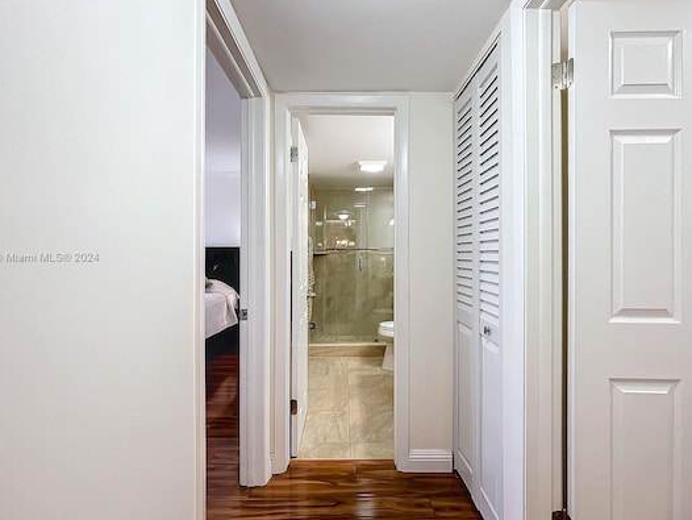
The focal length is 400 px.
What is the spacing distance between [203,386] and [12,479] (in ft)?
2.20

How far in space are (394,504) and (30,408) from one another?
73.8 inches

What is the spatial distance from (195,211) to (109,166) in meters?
0.40

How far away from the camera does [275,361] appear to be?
2.32 meters

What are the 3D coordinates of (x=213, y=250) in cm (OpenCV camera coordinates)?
(-176, -12, 536)

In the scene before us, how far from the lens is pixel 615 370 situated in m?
1.31

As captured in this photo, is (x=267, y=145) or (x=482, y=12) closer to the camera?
(x=482, y=12)

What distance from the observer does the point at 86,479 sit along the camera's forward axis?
28.2 inches

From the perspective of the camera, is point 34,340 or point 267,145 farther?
point 267,145

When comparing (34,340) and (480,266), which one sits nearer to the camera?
(34,340)

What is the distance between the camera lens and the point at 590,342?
132cm

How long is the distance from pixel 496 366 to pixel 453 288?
719mm

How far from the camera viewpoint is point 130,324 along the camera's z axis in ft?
2.82

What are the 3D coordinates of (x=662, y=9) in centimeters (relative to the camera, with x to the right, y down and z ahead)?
(103, -81, 129)

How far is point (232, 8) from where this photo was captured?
152 cm

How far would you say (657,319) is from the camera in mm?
1298

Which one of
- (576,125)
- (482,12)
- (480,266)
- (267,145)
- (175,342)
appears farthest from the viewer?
(267,145)

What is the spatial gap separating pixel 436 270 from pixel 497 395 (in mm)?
857

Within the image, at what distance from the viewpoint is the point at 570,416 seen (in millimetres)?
1358

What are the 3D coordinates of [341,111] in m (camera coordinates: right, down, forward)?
(-0.03, -0.89, 2.39)

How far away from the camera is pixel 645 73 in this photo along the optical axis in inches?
51.1

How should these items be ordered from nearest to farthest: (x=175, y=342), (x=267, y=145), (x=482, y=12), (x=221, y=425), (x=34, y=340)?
1. (x=34, y=340)
2. (x=175, y=342)
3. (x=482, y=12)
4. (x=267, y=145)
5. (x=221, y=425)

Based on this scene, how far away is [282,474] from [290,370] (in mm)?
571
